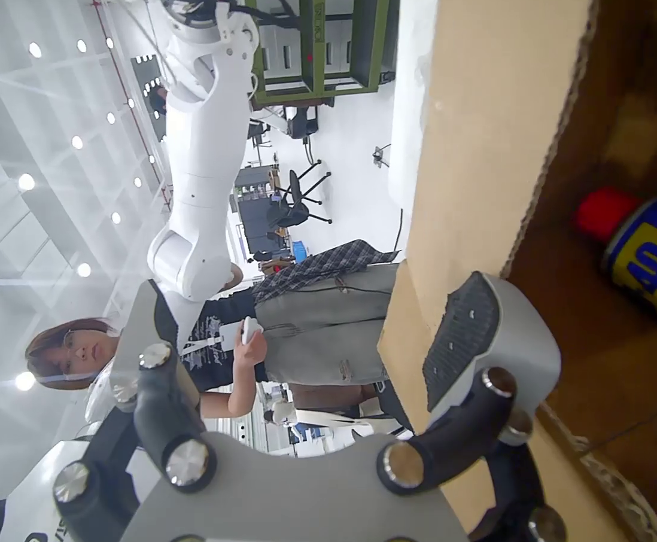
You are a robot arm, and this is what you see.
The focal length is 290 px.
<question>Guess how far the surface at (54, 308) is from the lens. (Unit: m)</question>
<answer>About 3.75 m.</answer>
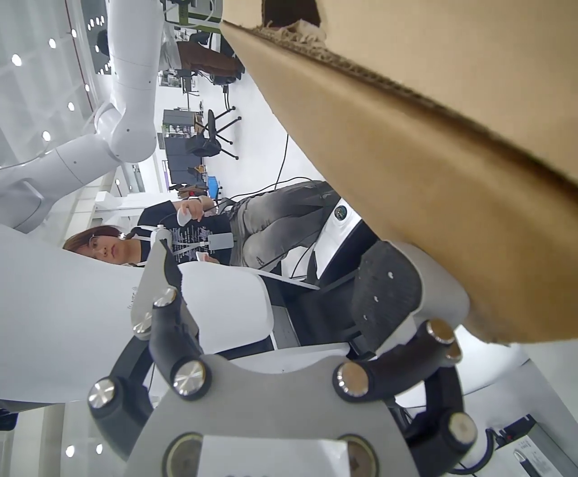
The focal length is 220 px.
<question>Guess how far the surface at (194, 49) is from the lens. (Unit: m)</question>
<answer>About 2.34 m.</answer>
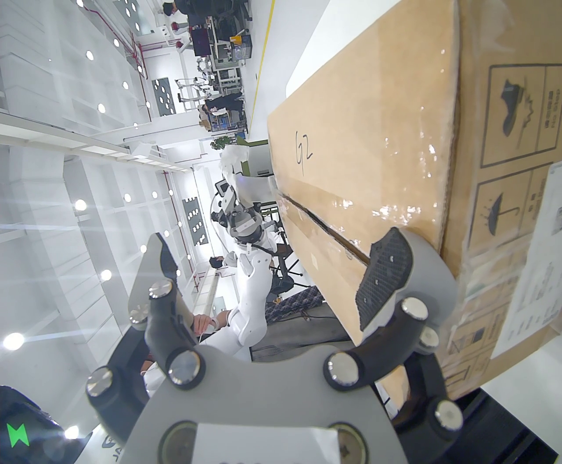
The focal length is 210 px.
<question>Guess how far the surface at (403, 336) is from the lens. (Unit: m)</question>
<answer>About 0.06 m.</answer>
